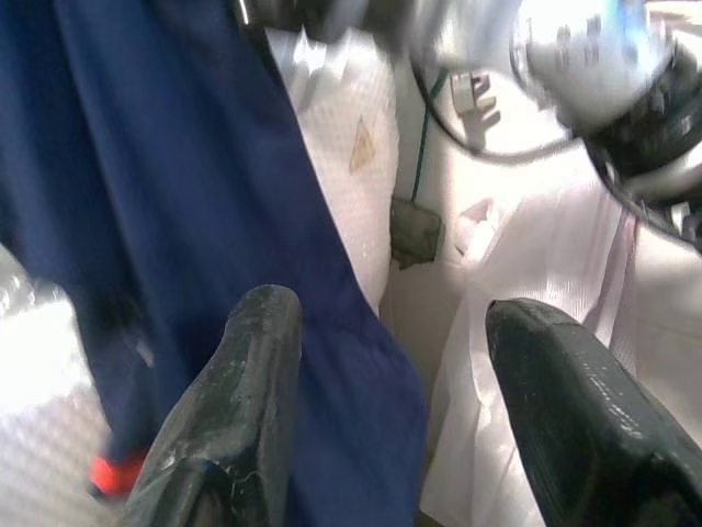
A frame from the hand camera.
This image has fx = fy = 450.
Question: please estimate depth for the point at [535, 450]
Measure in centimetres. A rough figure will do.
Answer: 8 cm

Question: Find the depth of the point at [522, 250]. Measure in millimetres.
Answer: 409 mm

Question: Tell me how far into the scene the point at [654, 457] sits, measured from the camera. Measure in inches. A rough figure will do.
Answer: 2 in

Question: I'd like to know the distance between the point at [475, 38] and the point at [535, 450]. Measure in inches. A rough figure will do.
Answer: 7 in

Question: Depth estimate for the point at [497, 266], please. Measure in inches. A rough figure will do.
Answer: 17 in

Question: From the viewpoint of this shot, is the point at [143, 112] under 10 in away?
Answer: Yes

